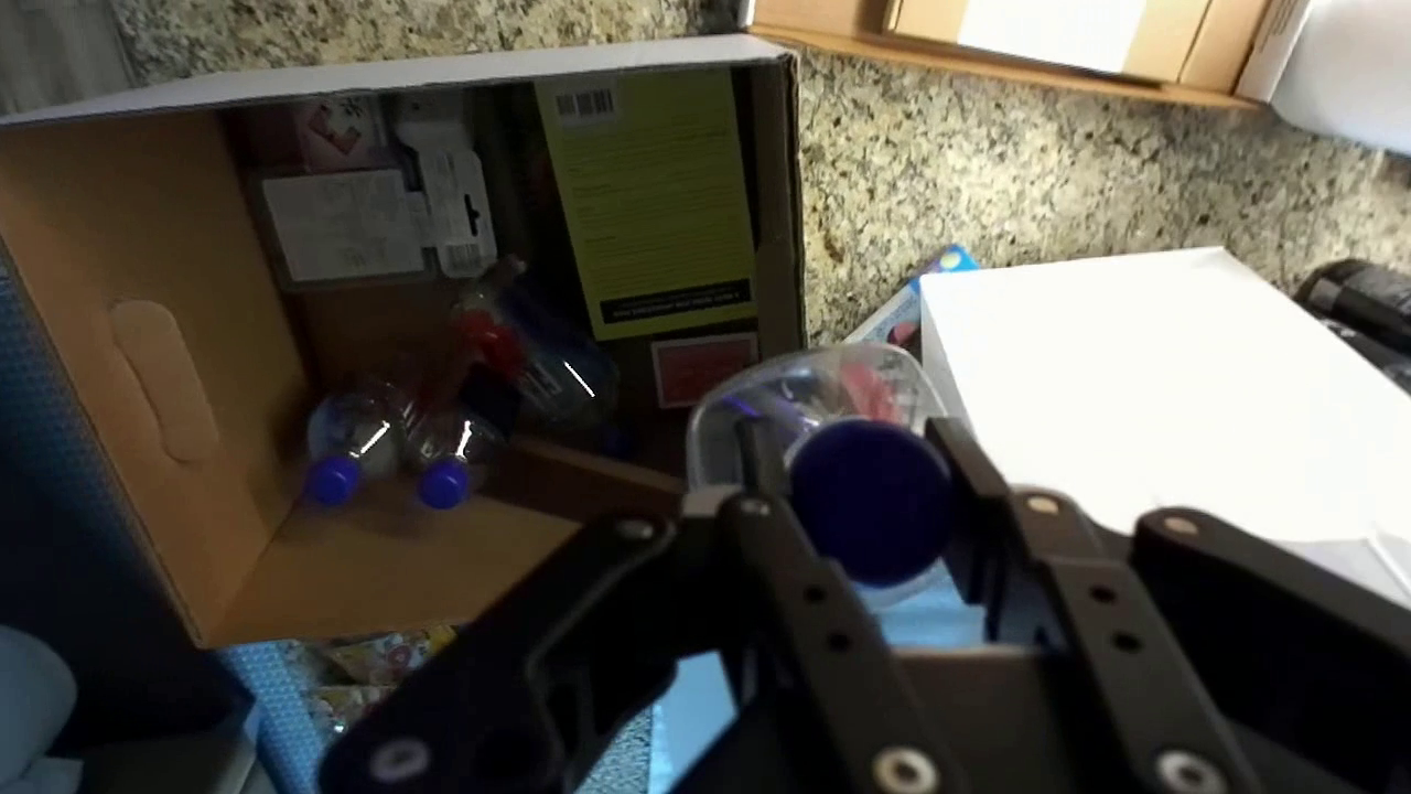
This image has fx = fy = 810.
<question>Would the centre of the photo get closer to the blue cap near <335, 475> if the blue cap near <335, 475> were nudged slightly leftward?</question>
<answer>no</answer>
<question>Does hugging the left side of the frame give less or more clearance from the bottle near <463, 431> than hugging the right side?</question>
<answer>less</answer>
